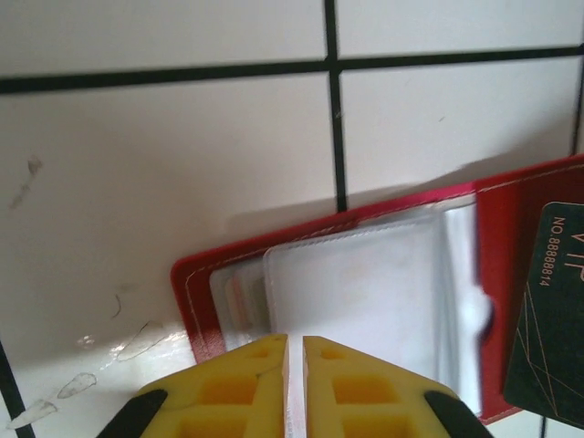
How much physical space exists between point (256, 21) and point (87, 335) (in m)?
0.096

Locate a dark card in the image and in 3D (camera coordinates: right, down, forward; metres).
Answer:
[552,310], at (0.091, 0.031, 0.124)

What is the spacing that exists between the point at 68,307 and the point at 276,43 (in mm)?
89

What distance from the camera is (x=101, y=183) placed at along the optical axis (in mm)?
91

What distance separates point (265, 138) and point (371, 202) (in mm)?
40

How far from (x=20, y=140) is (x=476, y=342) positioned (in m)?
0.158

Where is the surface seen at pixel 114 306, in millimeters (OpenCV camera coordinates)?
(-48, 23, 99)

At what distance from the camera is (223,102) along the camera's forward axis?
9.5 centimetres

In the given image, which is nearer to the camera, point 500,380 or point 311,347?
point 311,347

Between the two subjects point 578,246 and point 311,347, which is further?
point 578,246

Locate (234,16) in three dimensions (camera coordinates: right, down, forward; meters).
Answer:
(-0.014, -0.052, 0.091)

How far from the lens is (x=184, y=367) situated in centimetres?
10.9

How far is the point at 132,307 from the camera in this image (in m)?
0.100

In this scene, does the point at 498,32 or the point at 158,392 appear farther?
the point at 498,32

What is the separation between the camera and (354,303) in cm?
11.4

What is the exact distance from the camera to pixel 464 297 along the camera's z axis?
129mm

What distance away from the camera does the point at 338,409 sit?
0.191 feet

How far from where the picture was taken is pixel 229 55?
0.305 feet
